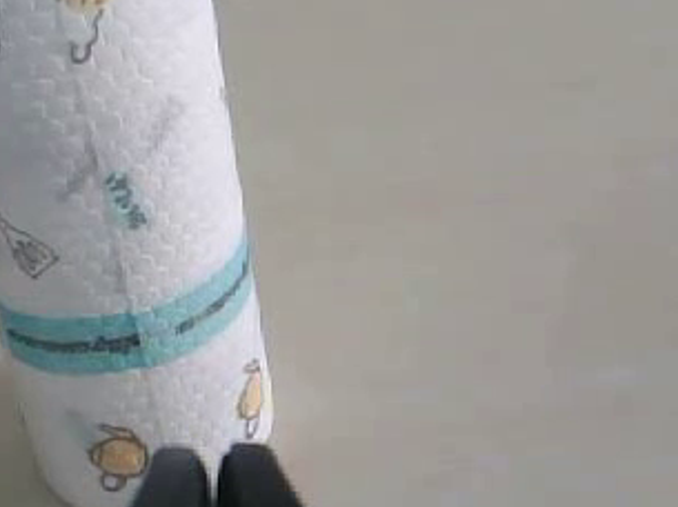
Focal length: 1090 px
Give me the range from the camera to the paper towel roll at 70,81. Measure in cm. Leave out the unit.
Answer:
25.6
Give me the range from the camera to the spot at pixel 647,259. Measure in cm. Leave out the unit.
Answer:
43.3
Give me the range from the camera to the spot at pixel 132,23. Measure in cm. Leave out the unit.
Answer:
25.6
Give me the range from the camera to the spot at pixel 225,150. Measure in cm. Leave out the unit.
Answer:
30.3
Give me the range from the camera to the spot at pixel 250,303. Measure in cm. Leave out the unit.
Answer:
33.6
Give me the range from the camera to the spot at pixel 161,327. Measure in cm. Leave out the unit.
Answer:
30.4
